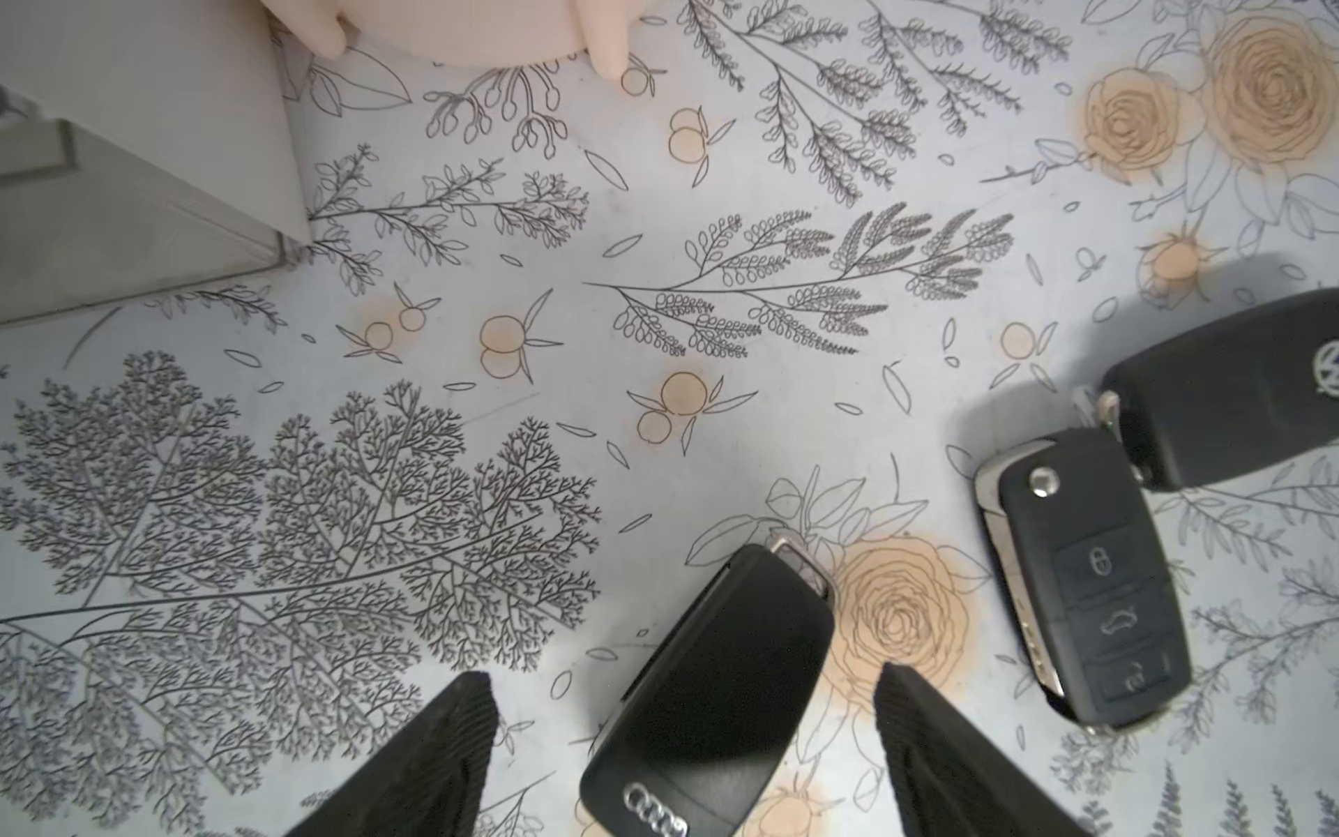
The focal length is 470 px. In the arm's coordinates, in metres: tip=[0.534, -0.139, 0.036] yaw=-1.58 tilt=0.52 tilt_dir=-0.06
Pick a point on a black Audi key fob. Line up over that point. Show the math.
Black Audi key fob: at (713, 674)
Spot straight below the gripper: (677, 684)
Gap right in the image: about 0.008 m
Gap up in the image: about 0.001 m
Image right, in the arm's axes = (cos(yaw), sin(yaw)) = (cos(-1.58), sin(-1.58)) = (-0.009, -1.000)
Image up, in the arm's axes = (-sin(yaw), cos(yaw)) = (1.000, -0.009)
Move = gap right * image right + gap up * image up = 0.008 * (-0.009, -1.000) + 0.001 * (1.000, -0.009) = (0.001, -0.008) m
Goal = tip + move = (0.534, -0.139) + (0.001, -0.008) = (0.535, -0.147) m
Distance to move = sqrt(0.001^2 + (-0.008)^2) = 0.008 m
Already lined up (within 0.02 m)? 0.008 < 0.02, so yes
